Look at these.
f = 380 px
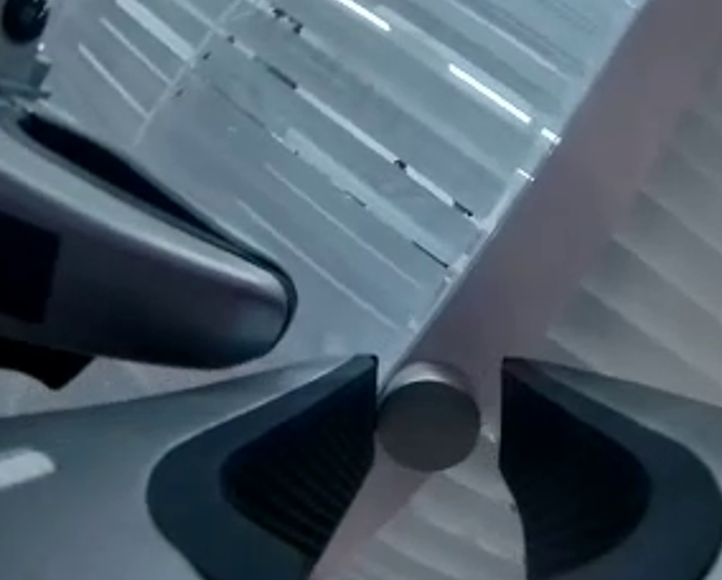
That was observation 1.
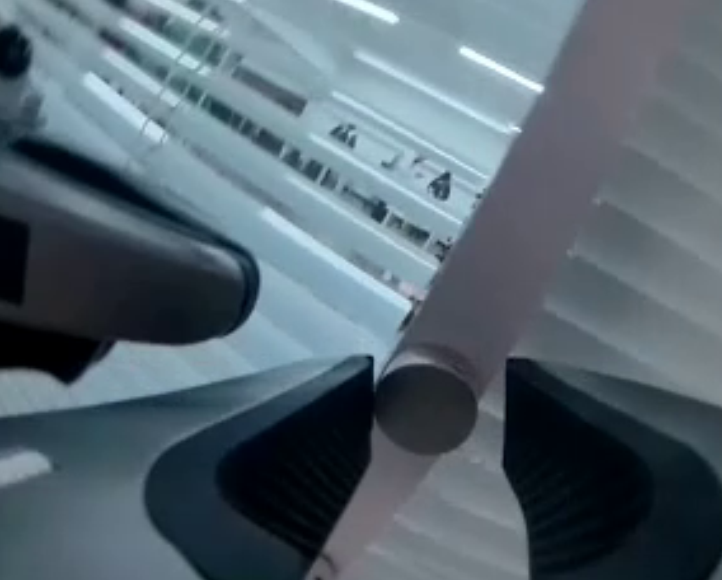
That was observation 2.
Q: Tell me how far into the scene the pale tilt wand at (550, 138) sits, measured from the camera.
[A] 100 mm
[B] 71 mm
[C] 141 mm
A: A
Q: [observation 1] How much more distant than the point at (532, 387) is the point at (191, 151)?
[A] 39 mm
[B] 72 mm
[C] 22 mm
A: B
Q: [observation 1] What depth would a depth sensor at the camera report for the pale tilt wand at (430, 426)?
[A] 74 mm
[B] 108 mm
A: B
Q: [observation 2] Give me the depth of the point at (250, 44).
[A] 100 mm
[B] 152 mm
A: B
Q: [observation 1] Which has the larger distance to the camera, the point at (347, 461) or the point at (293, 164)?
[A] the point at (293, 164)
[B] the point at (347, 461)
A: A
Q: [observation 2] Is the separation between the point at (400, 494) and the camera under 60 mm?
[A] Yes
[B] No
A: B
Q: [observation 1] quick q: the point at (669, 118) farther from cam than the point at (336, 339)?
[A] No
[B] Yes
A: A
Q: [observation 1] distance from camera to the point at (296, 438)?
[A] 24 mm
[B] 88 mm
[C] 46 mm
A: B
